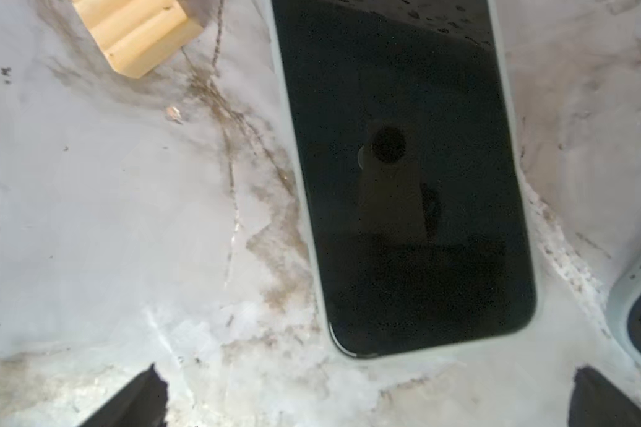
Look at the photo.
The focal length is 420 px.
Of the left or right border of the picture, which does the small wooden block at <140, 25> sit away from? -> right
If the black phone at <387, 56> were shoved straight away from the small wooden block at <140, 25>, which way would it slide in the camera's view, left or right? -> right
